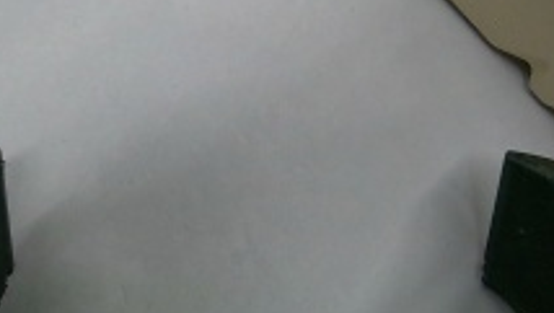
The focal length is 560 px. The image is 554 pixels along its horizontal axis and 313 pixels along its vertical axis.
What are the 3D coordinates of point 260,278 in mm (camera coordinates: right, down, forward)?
(-3, 22, 104)

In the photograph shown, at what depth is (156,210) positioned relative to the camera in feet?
0.352

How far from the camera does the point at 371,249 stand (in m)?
0.110

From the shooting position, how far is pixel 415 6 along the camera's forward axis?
136mm

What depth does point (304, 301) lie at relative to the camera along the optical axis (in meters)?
0.104

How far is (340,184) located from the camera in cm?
11.4

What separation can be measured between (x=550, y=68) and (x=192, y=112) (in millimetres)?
73

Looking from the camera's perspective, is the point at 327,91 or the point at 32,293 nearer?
the point at 32,293

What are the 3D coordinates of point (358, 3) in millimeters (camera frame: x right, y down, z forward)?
(19, -36, 134)

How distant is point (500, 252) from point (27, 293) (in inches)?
3.02

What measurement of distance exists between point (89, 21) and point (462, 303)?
0.313ft

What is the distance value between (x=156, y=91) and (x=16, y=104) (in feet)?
0.098

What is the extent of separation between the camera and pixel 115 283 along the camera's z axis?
0.101 m

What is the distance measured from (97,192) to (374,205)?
0.178ft

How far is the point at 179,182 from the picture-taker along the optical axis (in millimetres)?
110

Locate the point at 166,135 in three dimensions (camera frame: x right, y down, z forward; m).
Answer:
(-0.023, -0.004, 0.114)

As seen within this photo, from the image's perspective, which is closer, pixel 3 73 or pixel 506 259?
pixel 506 259

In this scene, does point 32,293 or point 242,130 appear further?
point 242,130

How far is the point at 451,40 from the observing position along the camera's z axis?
0.133 m

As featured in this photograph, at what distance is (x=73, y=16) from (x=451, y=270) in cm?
9.6

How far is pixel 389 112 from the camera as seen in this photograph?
123mm
